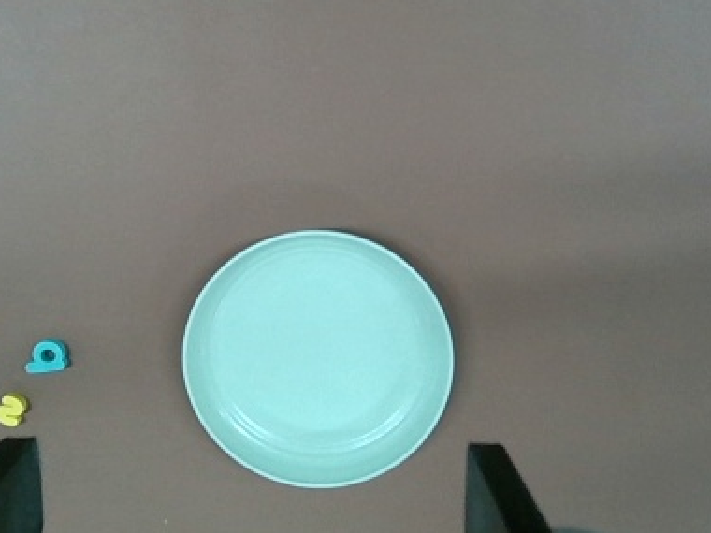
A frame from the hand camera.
<question>What's the approach distance from the fingertips to the blue plate near (317,346)?
[1] 265 mm [2] 373 mm</question>
<answer>2</answer>
<question>Is the arm lined up on the blue plate near (317,346), give or take 40 mm?
[1] No [2] Yes</question>
<answer>1</answer>
